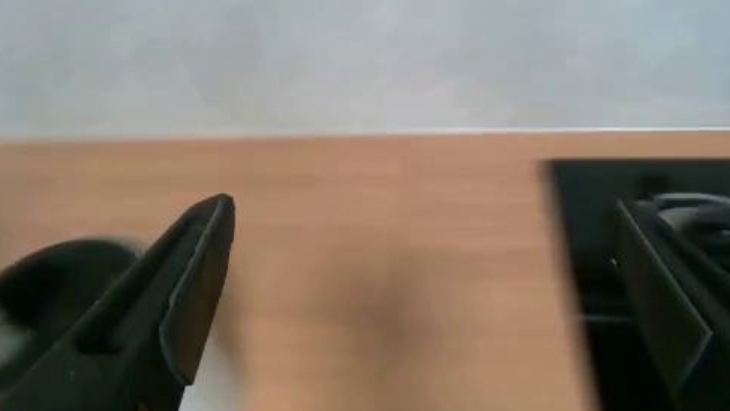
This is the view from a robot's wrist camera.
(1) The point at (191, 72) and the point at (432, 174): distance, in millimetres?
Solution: 377 millimetres
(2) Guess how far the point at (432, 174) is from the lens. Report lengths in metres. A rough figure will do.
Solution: 0.66 metres
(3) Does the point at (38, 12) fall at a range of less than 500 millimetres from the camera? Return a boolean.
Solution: false
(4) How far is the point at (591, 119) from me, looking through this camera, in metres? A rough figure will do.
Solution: 0.69 metres
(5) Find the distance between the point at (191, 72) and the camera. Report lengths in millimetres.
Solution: 718 millimetres
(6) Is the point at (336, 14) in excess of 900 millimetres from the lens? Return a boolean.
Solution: false
